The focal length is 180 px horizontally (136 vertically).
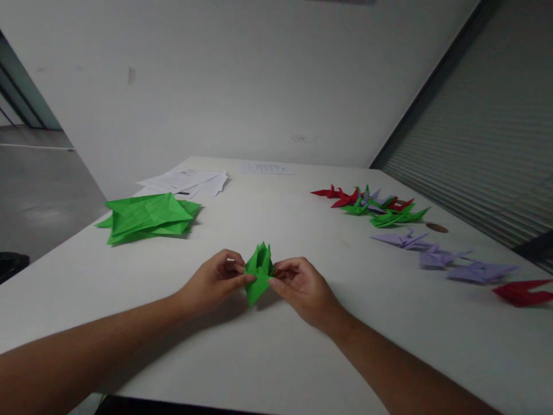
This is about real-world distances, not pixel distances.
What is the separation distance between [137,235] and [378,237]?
2.092ft

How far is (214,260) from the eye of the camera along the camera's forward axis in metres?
0.28

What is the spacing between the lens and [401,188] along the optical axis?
97.1 centimetres

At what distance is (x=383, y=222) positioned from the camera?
0.61 meters

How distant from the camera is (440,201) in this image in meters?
0.87

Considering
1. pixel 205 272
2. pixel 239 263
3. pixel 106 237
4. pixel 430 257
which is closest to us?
pixel 205 272

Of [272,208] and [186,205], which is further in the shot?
[272,208]

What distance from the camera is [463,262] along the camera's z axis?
1.639 ft

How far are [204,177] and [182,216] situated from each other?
0.35 meters

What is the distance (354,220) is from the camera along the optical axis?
2.064 ft

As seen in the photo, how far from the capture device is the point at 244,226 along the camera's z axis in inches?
20.39

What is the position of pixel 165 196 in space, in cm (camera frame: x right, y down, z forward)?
(-36.2, -4.7, 53.8)

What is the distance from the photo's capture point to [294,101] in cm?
105.3

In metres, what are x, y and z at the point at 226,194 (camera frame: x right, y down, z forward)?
(-0.194, -0.066, 0.664)

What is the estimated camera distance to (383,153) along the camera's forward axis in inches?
47.18

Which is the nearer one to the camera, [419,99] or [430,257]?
[430,257]

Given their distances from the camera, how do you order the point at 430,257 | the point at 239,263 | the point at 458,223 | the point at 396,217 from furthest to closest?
the point at 458,223, the point at 396,217, the point at 430,257, the point at 239,263

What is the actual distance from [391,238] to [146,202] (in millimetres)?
719

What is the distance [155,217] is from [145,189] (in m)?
0.26

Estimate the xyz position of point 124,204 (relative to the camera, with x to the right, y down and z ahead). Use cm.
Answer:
(-45.3, -1.2, 46.8)

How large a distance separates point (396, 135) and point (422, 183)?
1.366ft

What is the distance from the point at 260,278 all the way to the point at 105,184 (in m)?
1.49

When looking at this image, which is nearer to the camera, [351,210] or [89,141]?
[351,210]
